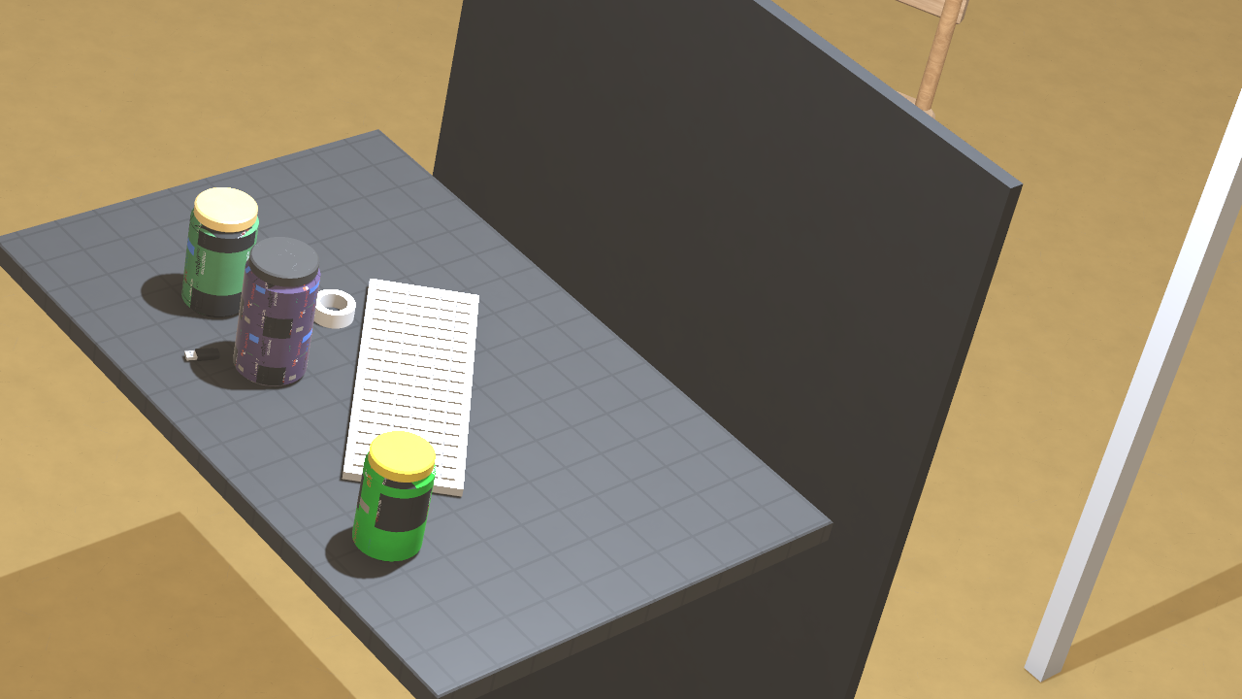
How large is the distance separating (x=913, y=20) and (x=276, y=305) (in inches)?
121.86

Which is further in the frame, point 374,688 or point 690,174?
point 374,688

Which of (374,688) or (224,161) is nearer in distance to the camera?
(374,688)

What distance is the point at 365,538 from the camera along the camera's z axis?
112.30 inches

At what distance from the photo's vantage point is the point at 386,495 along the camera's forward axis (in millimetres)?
2809

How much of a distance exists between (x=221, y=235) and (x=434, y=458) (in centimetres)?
42.9

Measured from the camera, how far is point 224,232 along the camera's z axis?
3072mm

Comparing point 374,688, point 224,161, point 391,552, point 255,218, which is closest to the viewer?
point 391,552

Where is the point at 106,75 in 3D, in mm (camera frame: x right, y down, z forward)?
(-952, -507, 5100)

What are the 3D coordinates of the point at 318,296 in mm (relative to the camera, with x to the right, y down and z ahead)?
(-349, -61, 3180)

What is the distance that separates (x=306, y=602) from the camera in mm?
4074

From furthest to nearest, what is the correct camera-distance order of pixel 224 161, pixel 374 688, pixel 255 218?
pixel 224 161 → pixel 374 688 → pixel 255 218

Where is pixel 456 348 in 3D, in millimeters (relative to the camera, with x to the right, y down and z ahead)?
(-188, -2, 3154)

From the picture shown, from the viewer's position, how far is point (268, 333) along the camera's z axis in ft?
9.881

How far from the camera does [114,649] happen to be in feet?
12.869

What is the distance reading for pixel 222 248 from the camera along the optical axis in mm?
3079

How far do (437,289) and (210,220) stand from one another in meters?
0.308

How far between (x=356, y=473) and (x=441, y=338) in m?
0.267

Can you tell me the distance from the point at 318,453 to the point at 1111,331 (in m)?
2.401

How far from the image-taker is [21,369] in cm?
437.9

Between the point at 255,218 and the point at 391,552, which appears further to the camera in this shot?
the point at 255,218

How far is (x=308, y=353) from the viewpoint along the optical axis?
3070 millimetres

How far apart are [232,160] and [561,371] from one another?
1914 millimetres
